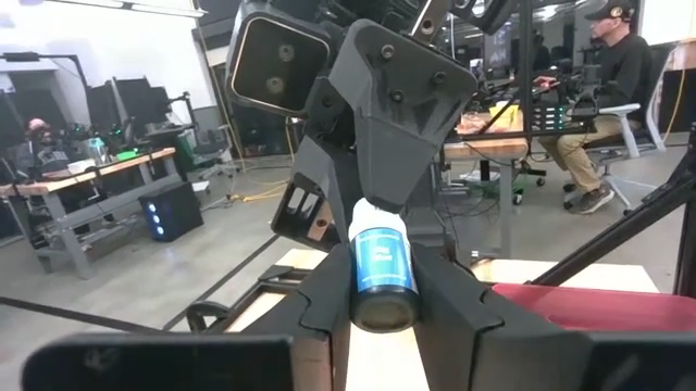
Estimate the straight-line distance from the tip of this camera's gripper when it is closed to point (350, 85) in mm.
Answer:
85

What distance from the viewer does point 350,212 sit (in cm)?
15.4

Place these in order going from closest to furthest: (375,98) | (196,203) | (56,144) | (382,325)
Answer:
(382,325) < (375,98) < (56,144) < (196,203)

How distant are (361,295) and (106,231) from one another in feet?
15.507

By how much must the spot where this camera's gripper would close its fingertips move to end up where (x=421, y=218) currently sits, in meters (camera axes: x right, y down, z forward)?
(0.111, 0.015, 0.494)

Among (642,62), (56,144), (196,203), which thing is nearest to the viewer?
(642,62)

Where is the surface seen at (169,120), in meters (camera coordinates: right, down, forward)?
(-2.586, -1.126, 4.993)

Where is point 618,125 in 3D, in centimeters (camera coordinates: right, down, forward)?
(241.0, -66.1, 313.2)

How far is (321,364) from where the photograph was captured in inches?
2.19

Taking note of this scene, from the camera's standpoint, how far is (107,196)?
366.8cm

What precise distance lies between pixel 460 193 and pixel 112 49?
15.526ft

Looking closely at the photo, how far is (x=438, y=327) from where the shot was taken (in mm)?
79

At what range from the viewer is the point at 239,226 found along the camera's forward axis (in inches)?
160.73

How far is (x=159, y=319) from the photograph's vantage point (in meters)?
2.469

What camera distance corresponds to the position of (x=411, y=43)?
0.151 m

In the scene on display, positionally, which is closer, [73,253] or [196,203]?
[73,253]

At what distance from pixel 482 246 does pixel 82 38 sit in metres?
5.128

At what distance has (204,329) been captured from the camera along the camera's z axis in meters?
0.689

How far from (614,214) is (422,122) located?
11.698 ft

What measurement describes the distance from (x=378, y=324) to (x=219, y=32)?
649.8 centimetres

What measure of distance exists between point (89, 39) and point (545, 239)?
18.126 feet

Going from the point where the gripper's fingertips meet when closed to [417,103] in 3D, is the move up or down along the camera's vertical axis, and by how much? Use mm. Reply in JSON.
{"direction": "up", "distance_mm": 62}

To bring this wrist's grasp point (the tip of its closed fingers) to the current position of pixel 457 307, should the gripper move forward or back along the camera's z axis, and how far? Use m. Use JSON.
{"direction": "back", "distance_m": 0.041}

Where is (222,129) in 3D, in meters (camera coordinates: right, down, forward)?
(-2.144, -1.158, 5.883)

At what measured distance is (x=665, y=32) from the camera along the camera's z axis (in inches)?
142.97

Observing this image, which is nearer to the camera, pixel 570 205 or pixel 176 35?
pixel 570 205
